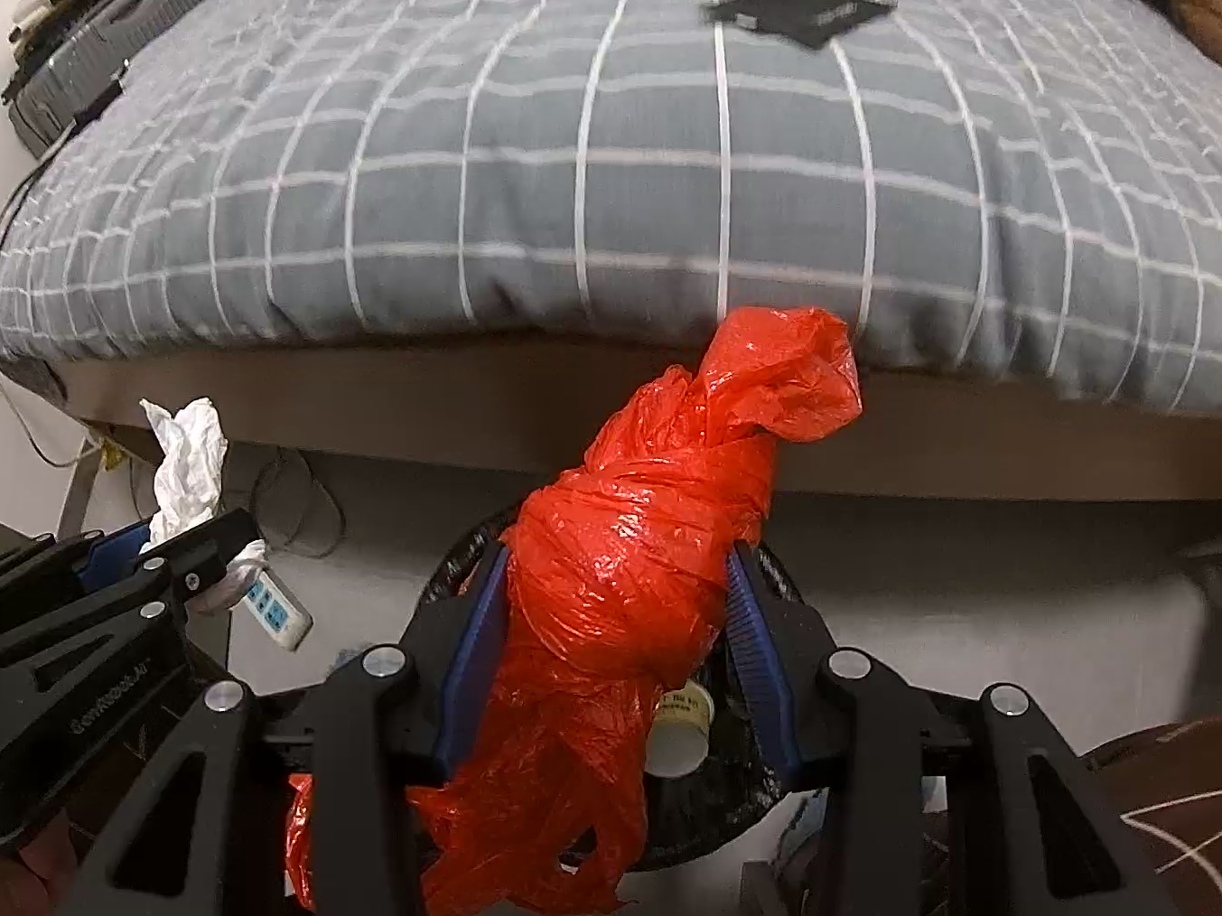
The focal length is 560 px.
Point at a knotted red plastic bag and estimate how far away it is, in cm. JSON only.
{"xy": [610, 610], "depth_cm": 9.8}
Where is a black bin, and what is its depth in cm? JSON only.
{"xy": [727, 808], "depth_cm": 29.8}
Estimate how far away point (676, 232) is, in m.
0.179
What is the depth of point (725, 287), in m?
0.183
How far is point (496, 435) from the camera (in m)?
0.357
